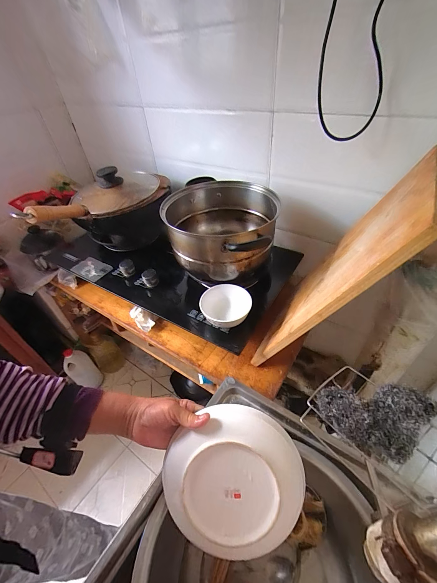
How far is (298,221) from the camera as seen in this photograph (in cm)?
71.2

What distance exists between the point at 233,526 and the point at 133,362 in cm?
116.6

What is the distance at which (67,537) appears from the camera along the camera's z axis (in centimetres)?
66.0

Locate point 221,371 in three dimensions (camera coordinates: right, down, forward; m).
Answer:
(0.007, 0.188, 0.613)

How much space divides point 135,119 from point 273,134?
0.46m

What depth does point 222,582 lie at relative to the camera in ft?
1.36

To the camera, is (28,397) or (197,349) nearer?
(28,397)

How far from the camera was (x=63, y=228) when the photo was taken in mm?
947

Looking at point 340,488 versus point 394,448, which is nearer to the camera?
point 394,448

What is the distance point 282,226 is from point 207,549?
2.298 feet

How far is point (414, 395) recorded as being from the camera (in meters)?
0.35

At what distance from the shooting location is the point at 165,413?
14.25 inches

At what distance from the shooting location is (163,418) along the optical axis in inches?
14.14

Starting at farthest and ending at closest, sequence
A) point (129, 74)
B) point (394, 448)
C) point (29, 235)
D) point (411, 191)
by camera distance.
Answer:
point (29, 235) → point (129, 74) → point (411, 191) → point (394, 448)

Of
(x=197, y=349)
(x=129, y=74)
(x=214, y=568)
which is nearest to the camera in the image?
(x=214, y=568)

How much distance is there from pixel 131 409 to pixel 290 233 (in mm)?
610

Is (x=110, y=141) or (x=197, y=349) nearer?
(x=197, y=349)

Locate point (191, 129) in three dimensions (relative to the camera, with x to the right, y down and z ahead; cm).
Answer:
(-9.3, -54.7, 87.6)

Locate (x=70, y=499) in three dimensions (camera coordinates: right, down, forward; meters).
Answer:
(-0.574, 0.805, 1.005)

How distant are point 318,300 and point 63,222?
918 millimetres

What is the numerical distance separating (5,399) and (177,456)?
9.17 inches

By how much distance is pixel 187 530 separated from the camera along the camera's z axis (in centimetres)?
35.2

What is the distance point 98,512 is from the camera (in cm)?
97.9
